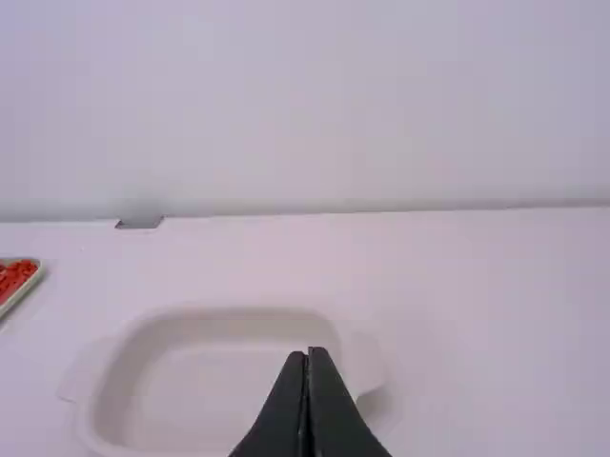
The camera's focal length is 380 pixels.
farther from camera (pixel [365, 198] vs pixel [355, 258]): Pixel [365, 198]
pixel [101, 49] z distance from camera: 49cm
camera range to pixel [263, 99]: 52cm
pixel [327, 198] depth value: 59cm
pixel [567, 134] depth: 55cm
